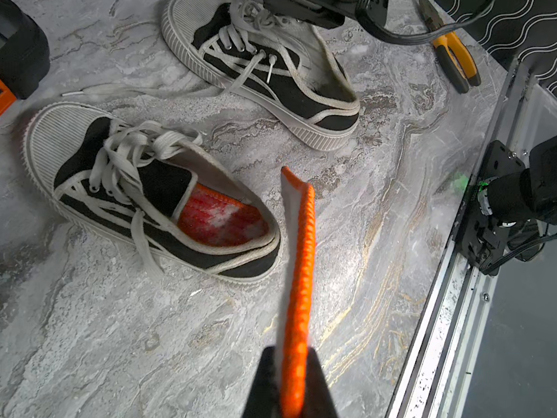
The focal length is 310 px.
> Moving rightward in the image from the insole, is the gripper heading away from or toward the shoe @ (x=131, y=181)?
Away from.
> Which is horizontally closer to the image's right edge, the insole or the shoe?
The insole.
